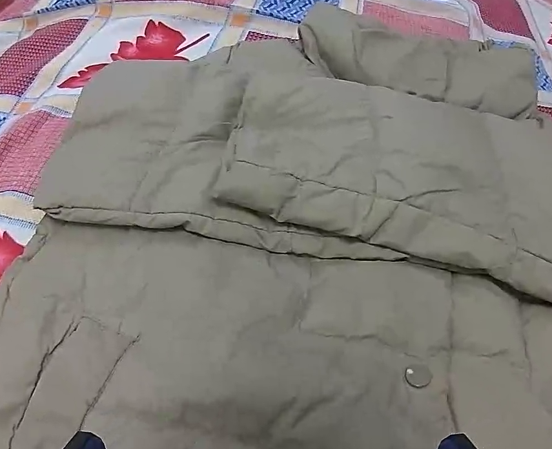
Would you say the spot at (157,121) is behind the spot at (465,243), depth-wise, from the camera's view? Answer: Yes
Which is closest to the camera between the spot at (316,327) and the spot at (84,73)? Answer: The spot at (316,327)
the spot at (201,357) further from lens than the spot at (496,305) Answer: No
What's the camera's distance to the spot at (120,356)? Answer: 19.0 cm
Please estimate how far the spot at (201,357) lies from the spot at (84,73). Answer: 34.8 cm
